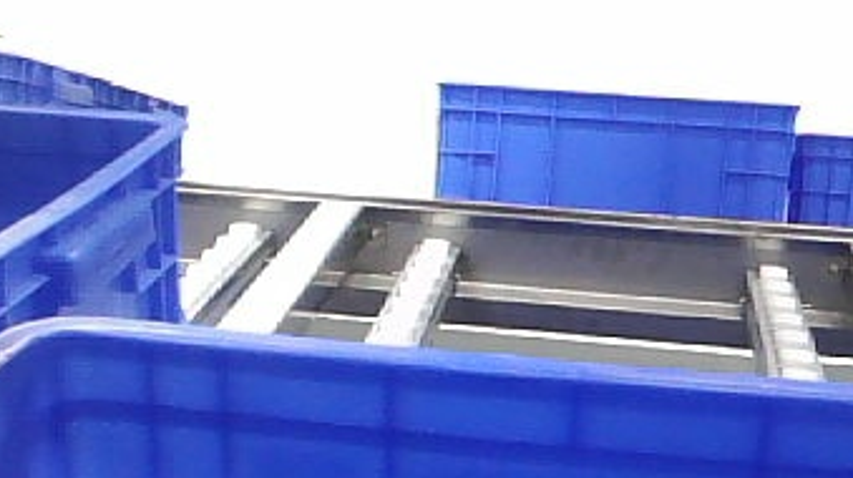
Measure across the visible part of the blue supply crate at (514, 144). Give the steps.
True size ≈ 36.1 cm
Edges: (440, 141), (789, 164)
Size in the image = sqrt((789 - 440)^2 + (164 - 141)^2) = 350 px
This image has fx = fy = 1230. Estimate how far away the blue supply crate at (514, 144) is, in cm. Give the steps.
Depth = focal length * true size / size in the image = 1230 * 36.1 / 350 = 126.9 cm
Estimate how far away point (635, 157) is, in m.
1.27
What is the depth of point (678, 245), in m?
1.02
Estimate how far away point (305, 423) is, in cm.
45.5
